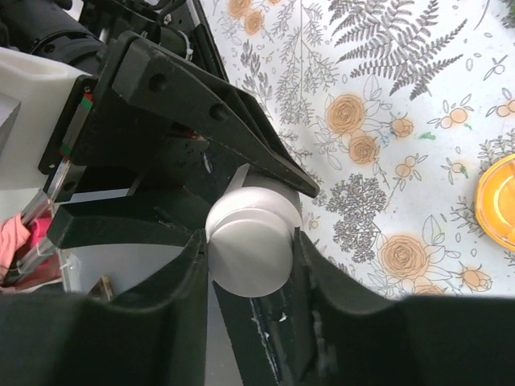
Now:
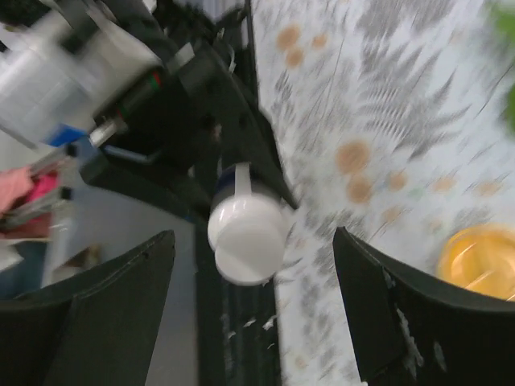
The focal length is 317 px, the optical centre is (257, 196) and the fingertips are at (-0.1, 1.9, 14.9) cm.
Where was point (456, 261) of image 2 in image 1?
[497, 197]
